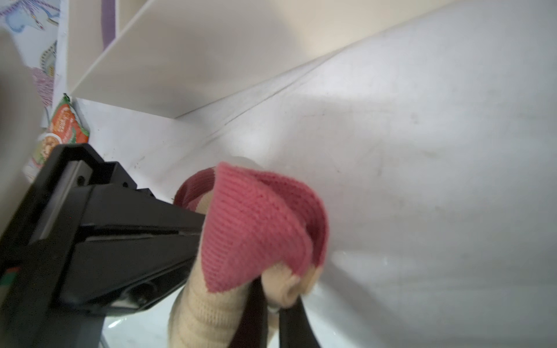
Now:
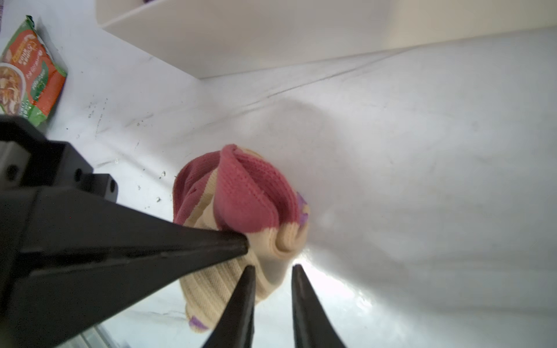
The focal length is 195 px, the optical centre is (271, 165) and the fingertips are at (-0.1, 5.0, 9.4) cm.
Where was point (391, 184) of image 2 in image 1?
[342, 194]
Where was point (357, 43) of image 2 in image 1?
[281, 59]
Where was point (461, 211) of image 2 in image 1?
[420, 217]
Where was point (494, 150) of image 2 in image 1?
[441, 142]
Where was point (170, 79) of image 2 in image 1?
[154, 123]
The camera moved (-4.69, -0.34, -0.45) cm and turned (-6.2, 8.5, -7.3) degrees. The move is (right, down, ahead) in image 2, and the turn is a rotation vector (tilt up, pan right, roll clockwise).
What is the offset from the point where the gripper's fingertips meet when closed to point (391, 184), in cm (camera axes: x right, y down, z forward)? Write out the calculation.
Match in image 1: (342, 194)
Lens distortion: small
Corrected for the turn = (342, 194) rotated by (6.2, -8.5, 7.3) degrees = (307, 179)
Shift in x = 307 - 391 = -84 px
Pixels from centre = 307 - 271 = 36 px
Depth = (focal length × move right - pixels from centre × move ahead) / shift = (195 × (-4.69) - 36 × (-0.45)) / (-84) = (-914.55 - (-16.2)) / (-84) = -898.35 / (-84) = 10.7 cm
Right of the camera = (x - centre x) × depth / focal length = (391 - 271) × 10.7 / 195 = 6.6 cm
Down from the camera = (y - centre y) × depth / focal length = (184 - 165) × 10.7 / 195 = 1.0 cm
From the fingertips = (right, down, depth) - fingertips = (6.6, 1.0, 10.7) - (-0.1, 5.0, 9.4) = (6.7, -4.0, 1.3) cm
If I closed now, would that point be between the fingertips? no
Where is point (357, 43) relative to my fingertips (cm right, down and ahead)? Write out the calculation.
Match in image 1: (281, 59)
Lens distortion: small
Corrected for the turn = (281, 59) rotated by (6.2, -8.5, 7.3) degrees = (267, 31)
Shift in x = 267 - 357 = -90 px
Pixels from centre = 267 - 271 = -4 px
Depth = (focal length × move right - pixels from centre × move ahead) / shift = (195 × (-4.69) - (-4) × (-0.45)) / (-90) = (-914.55 - 1.8) / (-90) = -916.35 / (-90) = 10.2 cm
Right of the camera ≈ 4.5 cm
Down from the camera ≈ -6.0 cm
From the fingertips = (right, down, depth) - fingertips = (4.5, -6.0, 10.2) - (-0.1, 5.0, 9.4) = (4.6, -11.0, 0.8) cm
If I closed now, would that point be between the fingertips? no
